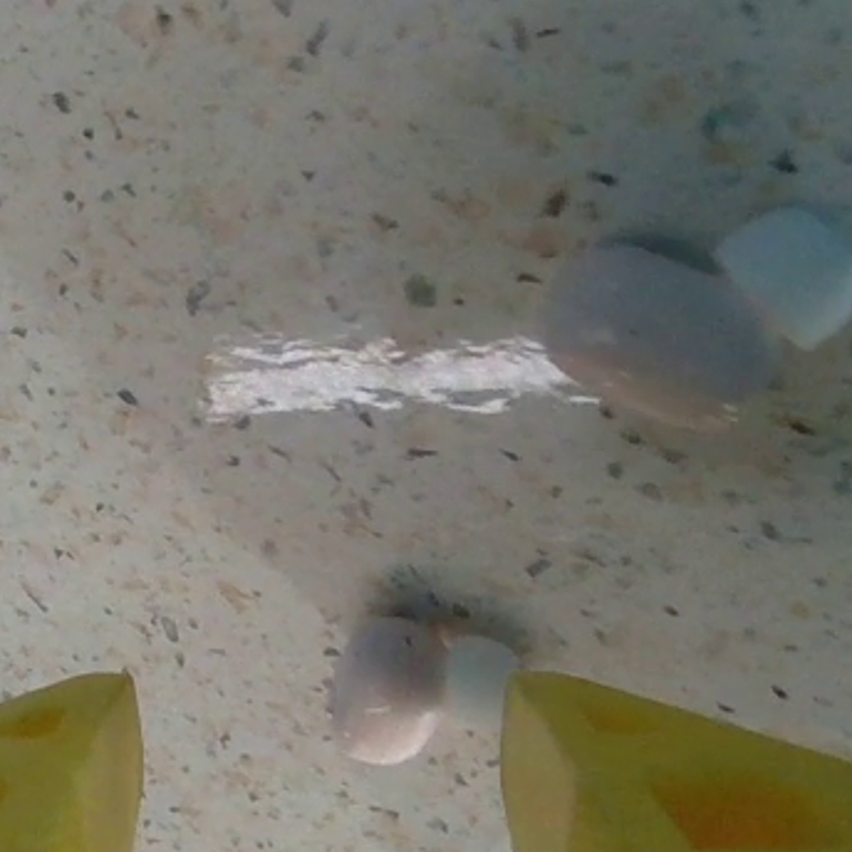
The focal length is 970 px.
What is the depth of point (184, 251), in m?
0.12
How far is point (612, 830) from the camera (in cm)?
6.2
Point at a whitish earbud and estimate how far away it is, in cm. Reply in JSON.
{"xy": [677, 325], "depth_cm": 8.4}
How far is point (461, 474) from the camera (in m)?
0.12
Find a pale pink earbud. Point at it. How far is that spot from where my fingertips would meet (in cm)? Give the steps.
Where the fingertips would meet: pixel (320, 721), depth ≈ 9.3 cm
Pale pink earbud: pixel (397, 687), depth ≈ 12.5 cm
Forward = object depth - fingertip depth = 12.5 - 9.3 = 3.2 cm
Right of the fingertips ≈ 1.0 cm
Down from the fingertips ≈ 0.7 cm
Total distance = sqrt(forward^2 + right^2 + down^2) = sqrt(3.2^2 + 1.0^2 + 0.7^2) = 3.4 cm
